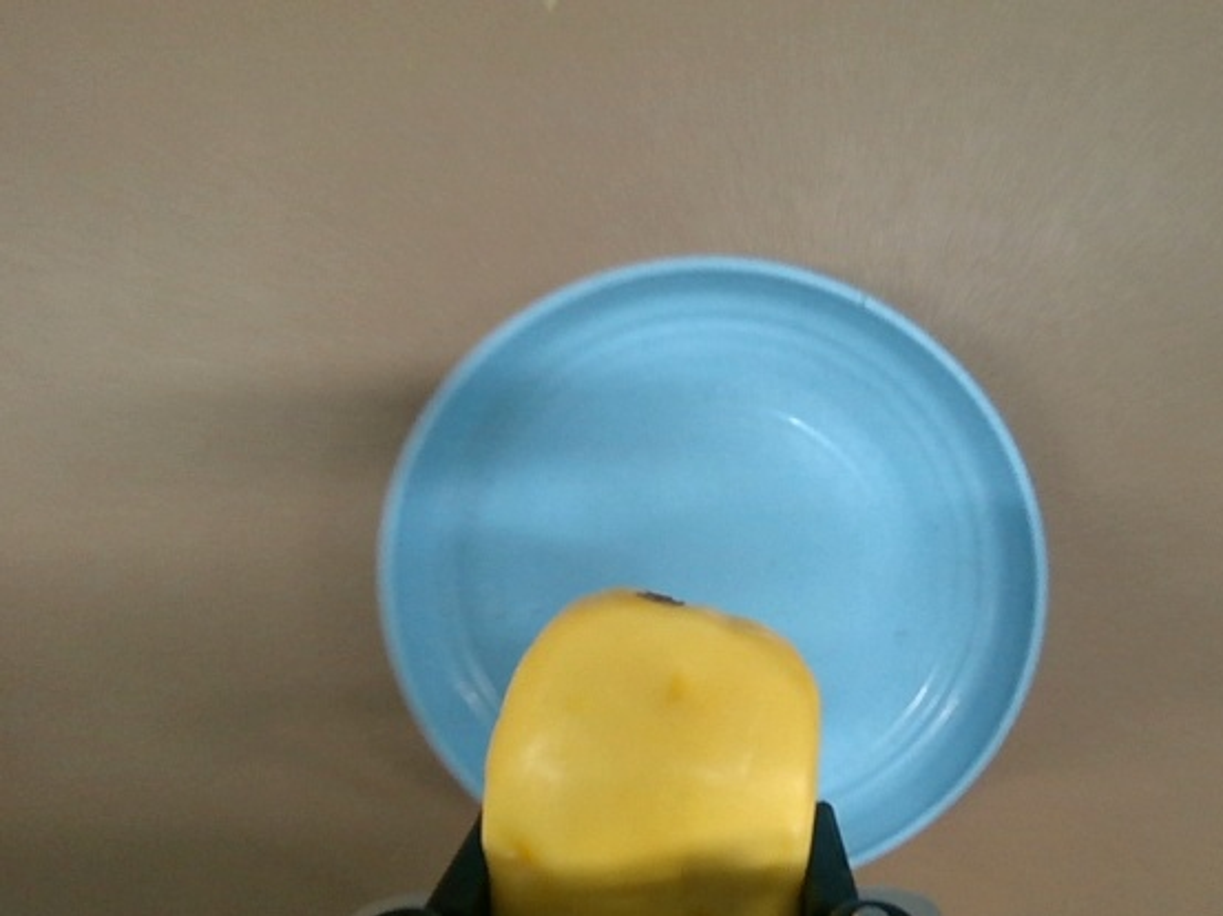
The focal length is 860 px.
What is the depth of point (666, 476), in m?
0.265
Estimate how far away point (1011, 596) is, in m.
0.256
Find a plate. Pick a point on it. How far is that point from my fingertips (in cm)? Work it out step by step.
Where the fingertips would meet: pixel (656, 846), depth ≈ 16.4 cm
Plate: pixel (724, 432), depth ≈ 26.1 cm
Ahead = object depth − fingertip depth = 26.1 − 16.4 = 9.7 cm
Right of the fingertips ≈ 1.4 cm
Down from the fingertips ≈ -9.1 cm
Total distance = √(ahead² + right² + down²) = √(9.7² + 1.4² + (-9.1)²) = 13.4 cm
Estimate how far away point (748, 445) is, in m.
0.262
